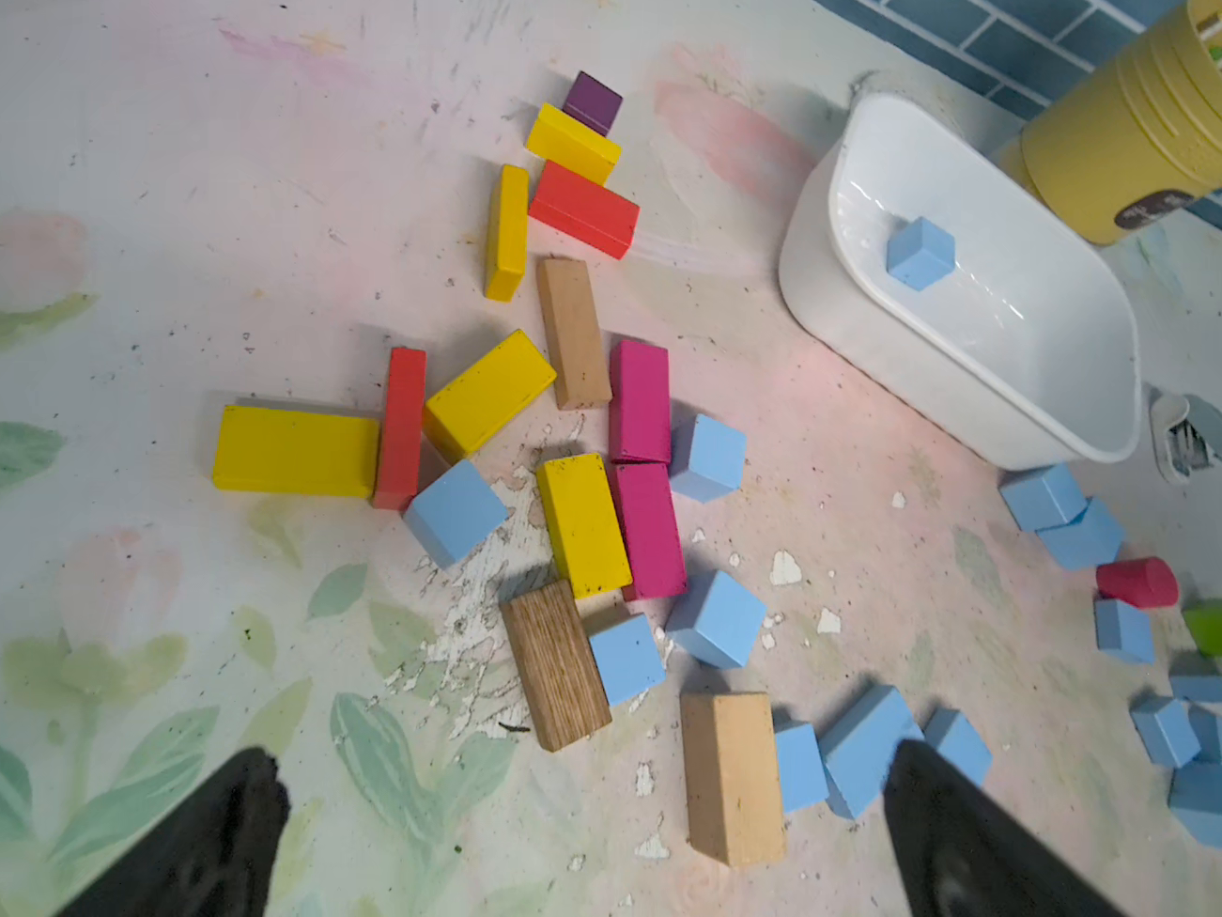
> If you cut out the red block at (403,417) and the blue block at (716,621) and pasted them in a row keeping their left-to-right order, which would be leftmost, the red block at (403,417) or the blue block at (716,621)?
the red block
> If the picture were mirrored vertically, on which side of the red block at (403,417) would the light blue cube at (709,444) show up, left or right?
right
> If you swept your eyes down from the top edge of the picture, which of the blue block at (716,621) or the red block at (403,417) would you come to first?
the red block
